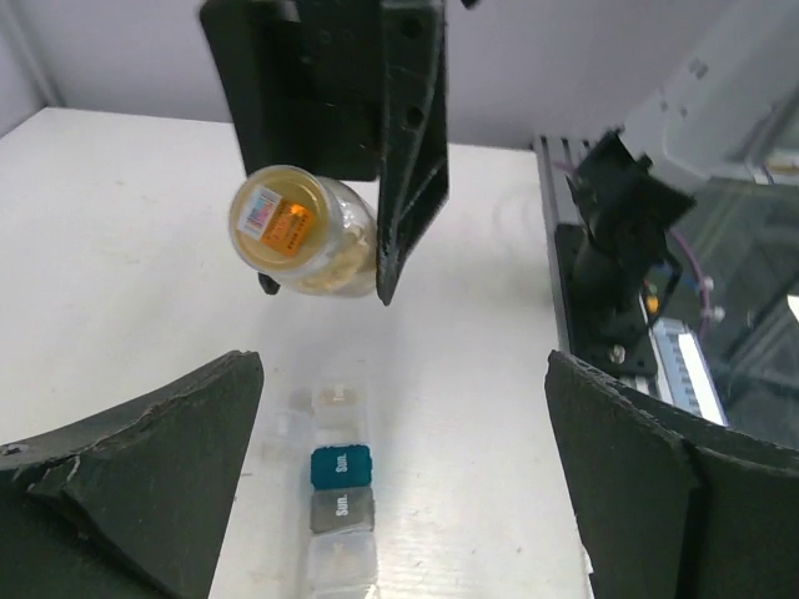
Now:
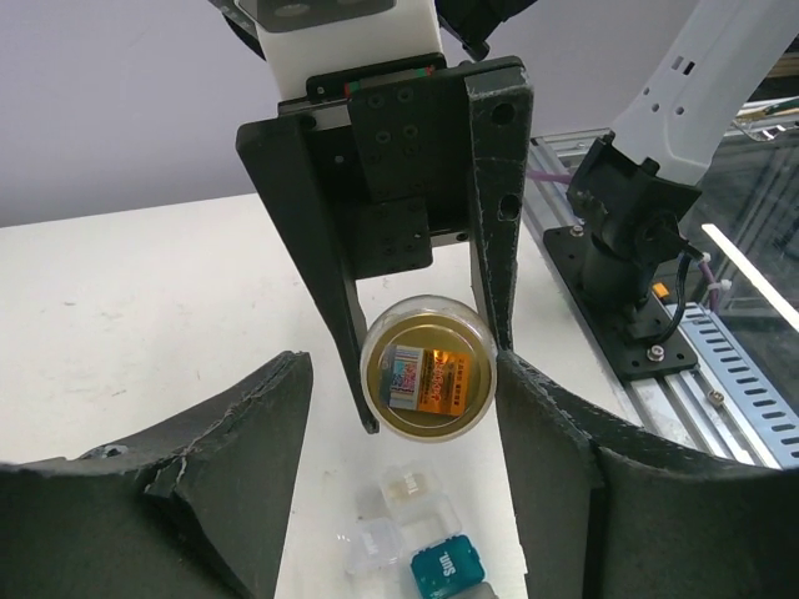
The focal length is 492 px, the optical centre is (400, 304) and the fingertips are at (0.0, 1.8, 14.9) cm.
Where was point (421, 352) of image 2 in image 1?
[279, 198]
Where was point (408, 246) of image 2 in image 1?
[355, 155]
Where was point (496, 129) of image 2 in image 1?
[405, 40]
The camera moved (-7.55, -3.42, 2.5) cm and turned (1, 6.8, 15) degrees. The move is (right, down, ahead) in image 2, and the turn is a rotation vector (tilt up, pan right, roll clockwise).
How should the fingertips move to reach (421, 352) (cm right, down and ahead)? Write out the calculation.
In image 1: (279, 198)
Lens distortion: small
Corrected for the turn = (279, 198) rotated by (-1, -6.8, -15) degrees = (193, 247)
Shift in x = 193 − 421 = -228 px
Pixels from centre = 193 − 400 = -207 px
Depth = (focal length × move right − pixels from centre × move ahead) ÷ shift = (492 × (-7.55) − (-207) × 2.5) ÷ (-228) = (-3714.6 − (-517.5)) ÷ (-228) = -3197.1 ÷ (-228) = 14.0 cm
Right of the camera = (x − centre x) × depth ÷ focal length = (421 − 400) × 14.0 ÷ 492 = 0.6 cm
Down from the camera = (y − centre y) × depth ÷ focal length = (352 − 304) × 14.0 ÷ 492 = 1.4 cm
Offset = (right, down, depth) − fingertips = (0.6, 1.4, 14.0) − (0.0, 1.8, 14.9) = (0.6, -0.4, -0.9) cm
Between the fingers? yes
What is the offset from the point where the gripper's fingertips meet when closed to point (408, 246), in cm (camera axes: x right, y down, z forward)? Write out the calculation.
In image 1: (355, 155)
Lens distortion: small
Corrected for the turn = (355, 155) rotated by (-1, -6.8, -15) degrees = (259, 186)
Shift in x = 259 − 408 = -149 px
Pixels from centre = 259 − 400 = -141 px
Depth = (focal length × move right − pixels from centre × move ahead) ÷ shift = (492 × (-7.55) − (-141) × 2.5) ÷ (-149) = (-3714.6 − (-352.5)) ÷ (-149) = -3362.1 ÷ (-149) = 22.6 cm
Right of the camera = (x − centre x) × depth ÷ focal length = (408 − 400) × 22.6 ÷ 492 = 0.4 cm
Down from the camera = (y − centre y) × depth ÷ focal length = (246 − 304) × 22.6 ÷ 492 = -2.7 cm
Offset = (right, down, depth) − fingertips = (0.4, -2.7, 22.6) − (0.0, 1.8, 14.9) = (0.4, -4.5, 7.7) cm
Between the fingers? no
